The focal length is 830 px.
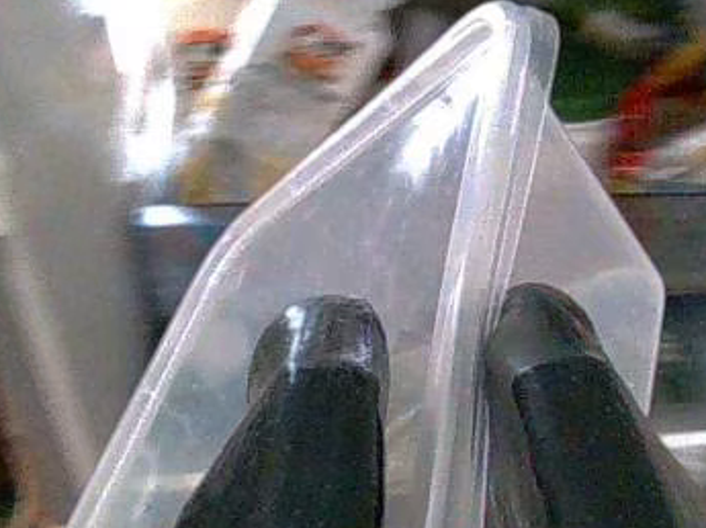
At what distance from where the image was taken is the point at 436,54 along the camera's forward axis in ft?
0.441

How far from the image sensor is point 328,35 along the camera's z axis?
453mm

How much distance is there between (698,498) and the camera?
65 millimetres

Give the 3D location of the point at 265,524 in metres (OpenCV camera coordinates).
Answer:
(-0.007, 0.019, 0.060)

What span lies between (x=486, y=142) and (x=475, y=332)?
31mm

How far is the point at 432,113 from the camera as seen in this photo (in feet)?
0.448

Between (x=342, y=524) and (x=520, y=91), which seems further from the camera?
(x=520, y=91)

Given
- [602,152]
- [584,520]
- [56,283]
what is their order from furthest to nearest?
1. [602,152]
2. [56,283]
3. [584,520]

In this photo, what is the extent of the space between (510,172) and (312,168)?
65 mm

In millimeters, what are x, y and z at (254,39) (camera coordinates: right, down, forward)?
(-54, -122, 453)

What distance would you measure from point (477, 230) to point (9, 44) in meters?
0.291

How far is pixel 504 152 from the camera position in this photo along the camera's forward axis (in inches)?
4.23

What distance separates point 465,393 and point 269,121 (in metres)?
0.415

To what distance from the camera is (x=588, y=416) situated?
0.068m

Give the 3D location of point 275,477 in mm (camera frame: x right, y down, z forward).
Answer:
(-6, 16, 63)

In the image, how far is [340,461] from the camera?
2.56 inches

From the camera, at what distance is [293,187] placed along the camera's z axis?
0.547 ft

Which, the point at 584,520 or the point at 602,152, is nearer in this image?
the point at 584,520

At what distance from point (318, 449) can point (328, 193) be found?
0.321ft

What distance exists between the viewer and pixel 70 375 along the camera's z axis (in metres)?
0.422

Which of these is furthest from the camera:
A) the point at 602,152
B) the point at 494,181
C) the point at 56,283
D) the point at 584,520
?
the point at 602,152

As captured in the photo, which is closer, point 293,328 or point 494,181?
point 293,328
